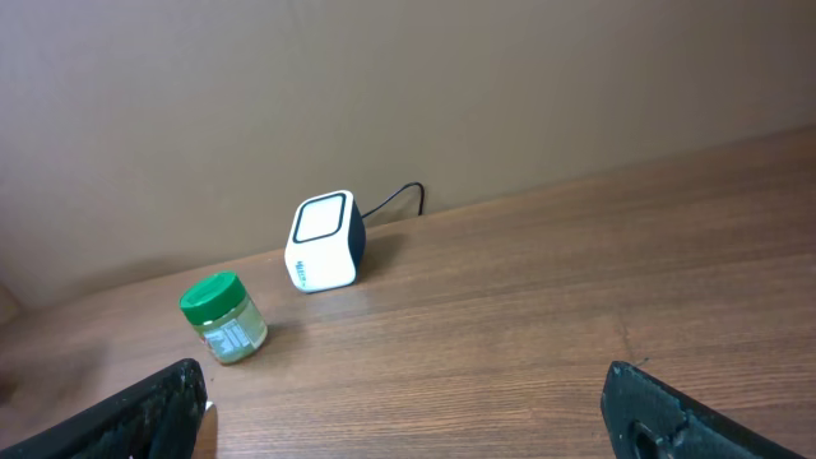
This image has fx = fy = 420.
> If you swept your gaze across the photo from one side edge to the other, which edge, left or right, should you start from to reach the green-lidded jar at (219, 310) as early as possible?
left
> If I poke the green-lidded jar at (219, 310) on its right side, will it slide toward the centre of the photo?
no
